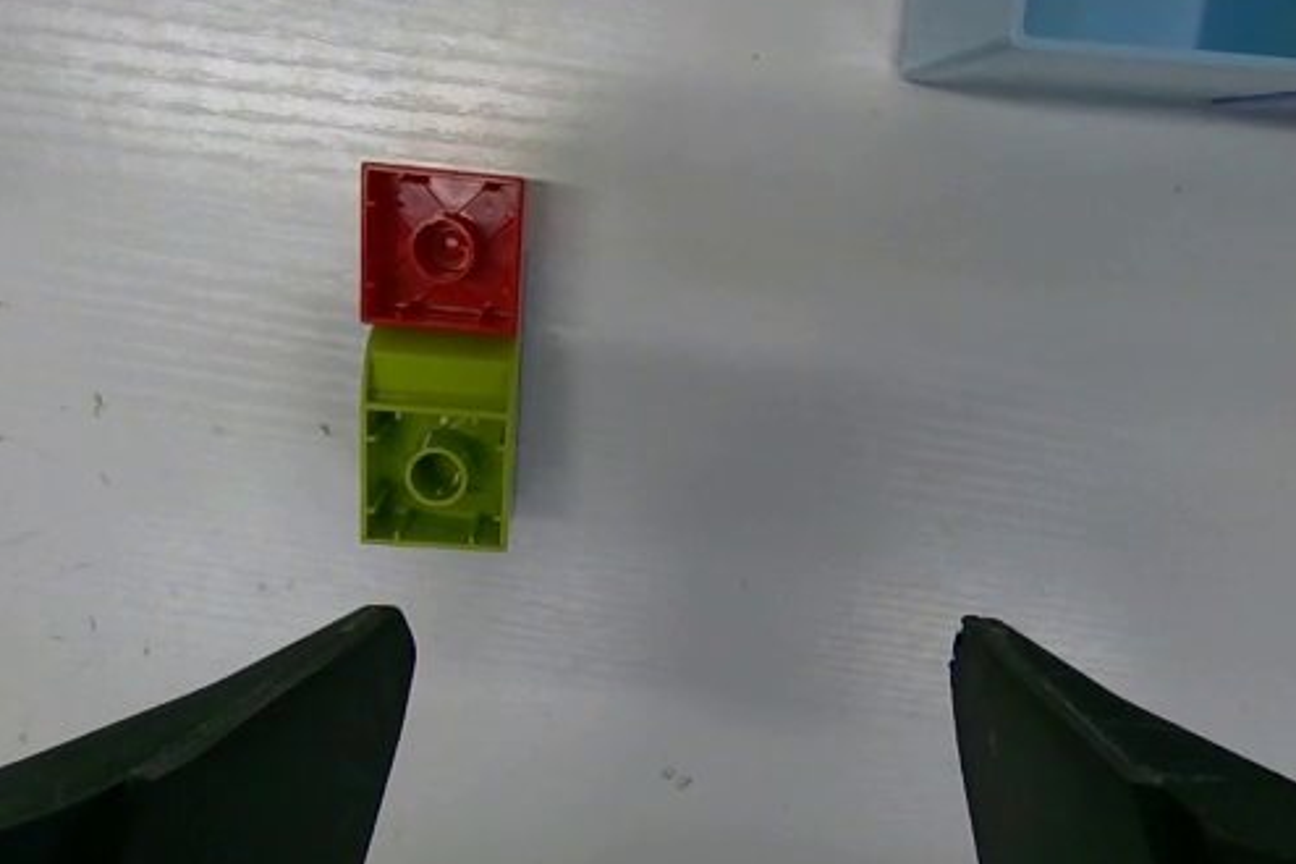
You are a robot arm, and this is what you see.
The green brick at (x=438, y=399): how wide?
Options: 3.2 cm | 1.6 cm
3.2 cm
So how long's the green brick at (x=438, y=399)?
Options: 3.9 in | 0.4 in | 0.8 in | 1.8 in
1.8 in
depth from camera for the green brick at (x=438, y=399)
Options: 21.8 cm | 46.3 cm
21.8 cm
